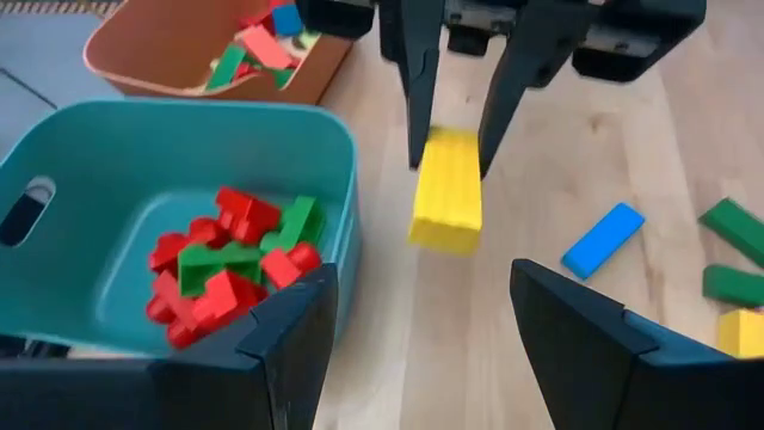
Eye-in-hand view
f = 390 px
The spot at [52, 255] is 57 millimetres above the work surface.
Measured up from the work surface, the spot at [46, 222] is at 75 millimetres.
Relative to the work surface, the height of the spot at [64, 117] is 115 millimetres.
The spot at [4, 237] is 90 millimetres above the work surface.
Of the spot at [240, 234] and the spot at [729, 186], the spot at [729, 186] is lower.
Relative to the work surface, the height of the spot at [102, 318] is 0 millimetres.
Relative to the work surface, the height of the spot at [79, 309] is 19 millimetres.
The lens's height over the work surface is 320 millimetres.
